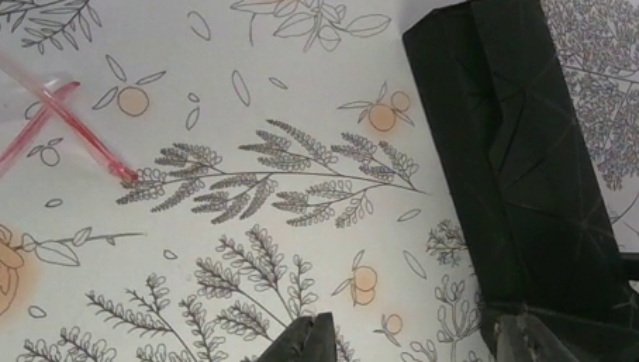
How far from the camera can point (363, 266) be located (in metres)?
0.224

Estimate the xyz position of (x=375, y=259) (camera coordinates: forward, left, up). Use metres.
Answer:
(0.227, -0.021, -0.029)

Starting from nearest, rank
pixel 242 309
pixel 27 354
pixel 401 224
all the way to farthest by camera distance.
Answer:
pixel 27 354
pixel 242 309
pixel 401 224

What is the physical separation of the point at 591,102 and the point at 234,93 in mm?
176

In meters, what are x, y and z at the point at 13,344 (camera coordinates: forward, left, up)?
(0.181, 0.082, -0.043)

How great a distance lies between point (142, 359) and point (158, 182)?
53 mm

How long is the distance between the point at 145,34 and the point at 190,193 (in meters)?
0.053

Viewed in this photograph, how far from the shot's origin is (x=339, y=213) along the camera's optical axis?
0.730 ft

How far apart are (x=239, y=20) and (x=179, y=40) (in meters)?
0.022

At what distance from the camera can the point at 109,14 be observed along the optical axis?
0.199 m

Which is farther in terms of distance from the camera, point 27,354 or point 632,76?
point 632,76

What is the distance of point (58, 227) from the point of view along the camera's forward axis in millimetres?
188

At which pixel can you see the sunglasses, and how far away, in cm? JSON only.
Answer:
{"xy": [44, 111], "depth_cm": 18.9}

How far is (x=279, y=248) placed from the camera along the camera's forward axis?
0.698ft

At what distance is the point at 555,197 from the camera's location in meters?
0.214

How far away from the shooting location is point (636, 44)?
29.9 cm

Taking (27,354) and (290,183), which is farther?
(290,183)

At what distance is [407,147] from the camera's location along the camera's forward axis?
9.33 inches
